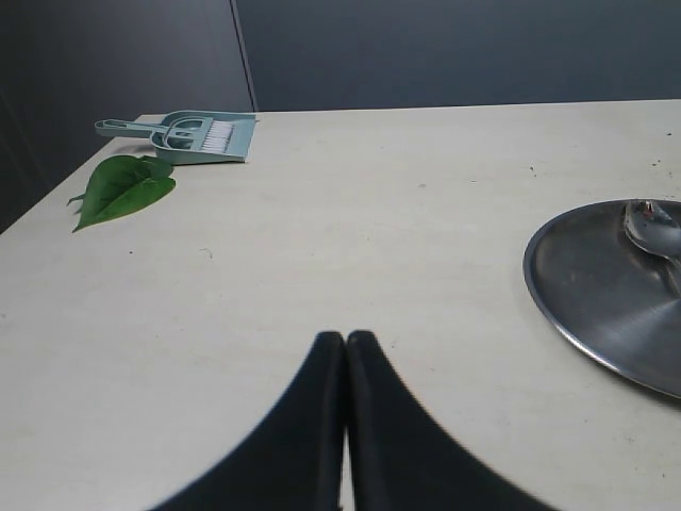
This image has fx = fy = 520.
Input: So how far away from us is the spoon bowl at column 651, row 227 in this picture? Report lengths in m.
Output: 0.390m
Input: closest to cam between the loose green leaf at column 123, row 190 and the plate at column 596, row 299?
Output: the plate
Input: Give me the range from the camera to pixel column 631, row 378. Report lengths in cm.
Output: 29.8cm
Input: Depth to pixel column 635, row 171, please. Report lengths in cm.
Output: 49.6cm
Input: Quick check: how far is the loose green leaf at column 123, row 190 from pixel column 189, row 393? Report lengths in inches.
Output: 11.3in
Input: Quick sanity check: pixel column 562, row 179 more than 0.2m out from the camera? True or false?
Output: true
